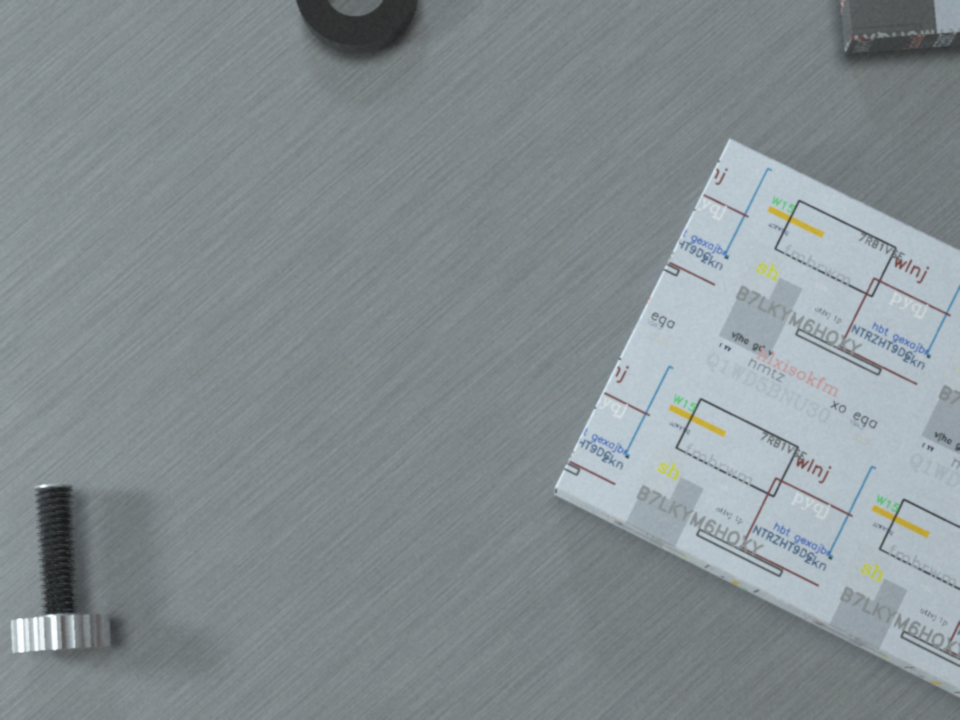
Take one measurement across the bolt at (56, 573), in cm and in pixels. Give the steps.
Actual size ≈ 8.4 cm
Endpoints: (52, 484), (61, 650)
Size in pixels = sqrt((61 - 52)^2 + (650 - 484)^2) = 166 px
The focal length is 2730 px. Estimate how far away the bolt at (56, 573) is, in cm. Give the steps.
Distance = focal length * actual size / size in pixels = 2730 * 8.4 / 166 = 138.1 cm
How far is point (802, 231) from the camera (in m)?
1.32
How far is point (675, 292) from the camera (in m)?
1.32
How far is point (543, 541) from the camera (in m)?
1.36
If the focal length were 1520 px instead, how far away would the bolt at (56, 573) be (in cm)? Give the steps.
Distance = focal length * actual size / size in pixels = 1520 * 8.4 / 166 = 76.9 cm
